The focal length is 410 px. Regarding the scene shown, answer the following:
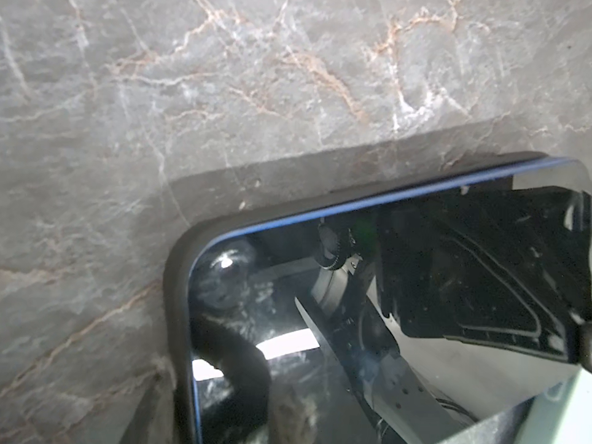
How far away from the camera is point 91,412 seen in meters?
0.091

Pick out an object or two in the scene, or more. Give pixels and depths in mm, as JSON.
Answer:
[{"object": "screen", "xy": [349, 338], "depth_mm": 117}]

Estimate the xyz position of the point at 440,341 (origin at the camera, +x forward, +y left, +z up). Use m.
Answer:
(0.137, -0.040, -0.031)

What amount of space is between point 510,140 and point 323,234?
3.95 inches

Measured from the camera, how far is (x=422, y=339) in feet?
0.434

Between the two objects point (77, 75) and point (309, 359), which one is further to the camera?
point (309, 359)

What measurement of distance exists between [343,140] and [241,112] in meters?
0.035

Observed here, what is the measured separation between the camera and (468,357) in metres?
0.145

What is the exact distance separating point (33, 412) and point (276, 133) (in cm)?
8.3

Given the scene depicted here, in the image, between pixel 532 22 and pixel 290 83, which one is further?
pixel 532 22

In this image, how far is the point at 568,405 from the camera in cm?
18.5

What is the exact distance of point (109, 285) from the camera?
0.090m

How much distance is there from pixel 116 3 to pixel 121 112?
0.076ft

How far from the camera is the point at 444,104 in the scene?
14.8cm

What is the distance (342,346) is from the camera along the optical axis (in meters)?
0.116

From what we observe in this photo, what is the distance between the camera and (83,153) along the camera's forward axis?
0.083 meters

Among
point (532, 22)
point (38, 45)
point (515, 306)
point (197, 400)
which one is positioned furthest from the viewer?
point (532, 22)

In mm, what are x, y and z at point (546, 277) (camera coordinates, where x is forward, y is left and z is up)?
(156, -79, -15)
